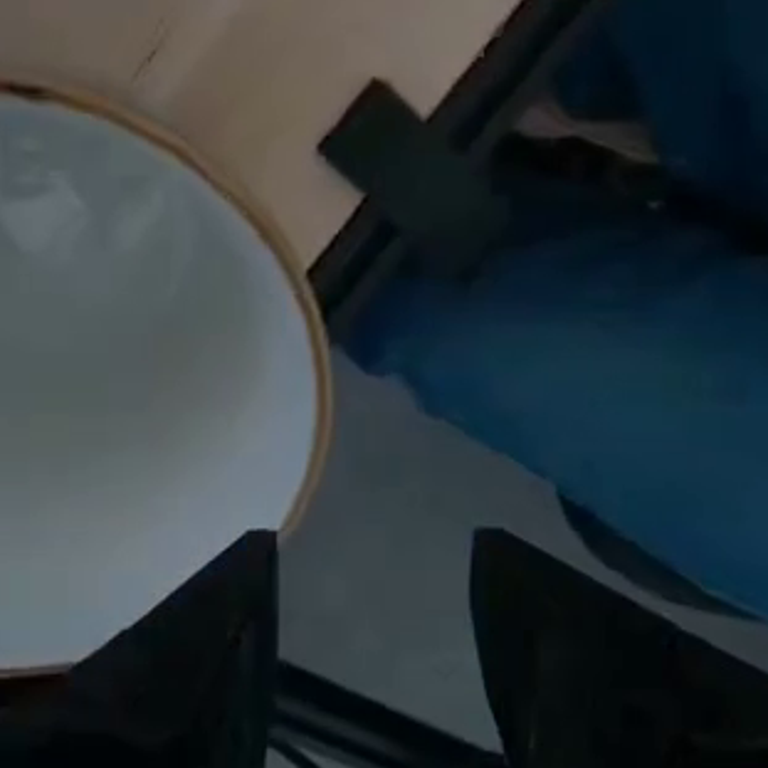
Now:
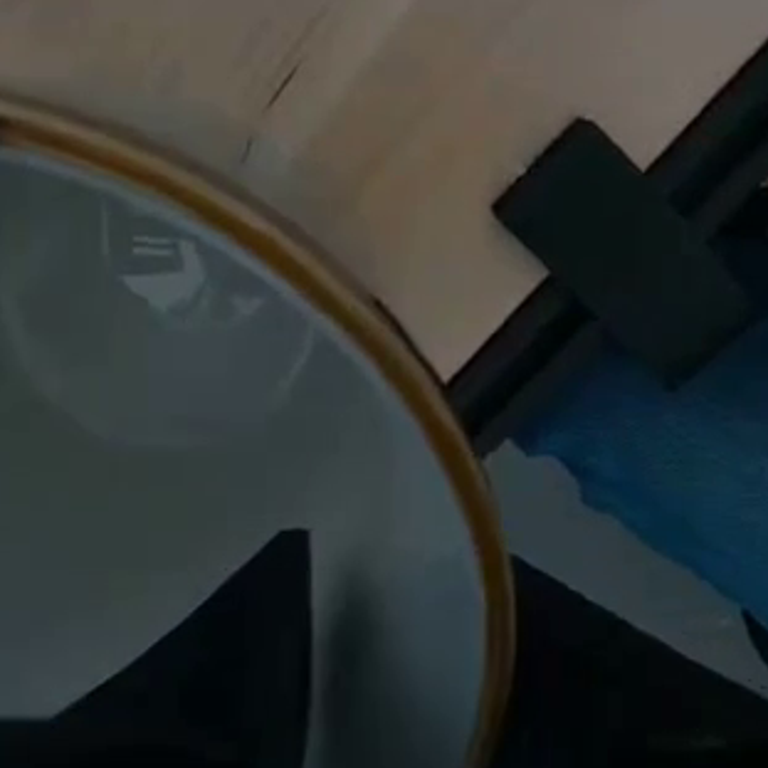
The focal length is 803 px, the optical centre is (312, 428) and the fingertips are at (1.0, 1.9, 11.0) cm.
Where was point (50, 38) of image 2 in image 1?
out of view
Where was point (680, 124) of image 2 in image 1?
[450, 81]
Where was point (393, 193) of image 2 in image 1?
[243, 139]
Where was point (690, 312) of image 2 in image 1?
[469, 224]
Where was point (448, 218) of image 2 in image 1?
[288, 156]
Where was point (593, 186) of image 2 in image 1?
[391, 130]
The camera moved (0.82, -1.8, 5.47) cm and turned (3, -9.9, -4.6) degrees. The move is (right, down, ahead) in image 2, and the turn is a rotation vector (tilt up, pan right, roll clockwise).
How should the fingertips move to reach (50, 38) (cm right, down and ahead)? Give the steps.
In image 1: out of view, so can't triangulate
Estimated depth ~ 16.2 cm
Right of the camera = (x - centre x) * depth / focal length = (50 - 312) * 16.2 / 803 = -5.3 cm
Down from the camera = (y - centre y) * depth / focal length = (38 - 428) * 16.2 / 803 = -7.9 cm
Offset = (right, down, depth) - fingertips = (-5.3, -7.9, 16.2) - (1.0, 1.9, 11.0) = (-6.3, -9.8, 5.2) cm
Would closing now pinch that exact spot? no
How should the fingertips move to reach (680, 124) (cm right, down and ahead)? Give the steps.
In image 1: (450, 81)
Lens distortion: small
With the camera's turn undone = (450, 81) rotated by (-3, 9.9, 4.6) degrees = (621, 132)
Shift in x = 621 - 680 = -59 px
Pixels from centre = 621 - 312 = 309 px
Depth = (focal length * move right - pixels from centre * move ahead) / shift = (803 * 0.82 - 309 * 5.47) / (-59) = (658.46 - 1690.23) / (-59) = -1031.77 / (-59) = 17.5 cm
Right of the camera = (x - centre x) * depth / focal length = (680 - 312) * 17.5 / 803 = 8.0 cm
Down from the camera = (y - centre y) * depth / focal length = (124 - 428) * 17.5 / 803 = -6.6 cm
Offset = (right, down, depth) - fingertips = (8.0, -6.6, 17.5) - (1.0, 1.9, 11.0) = (7.0, -8.5, 6.5) cm
Would closing now pinch that exact spot? no
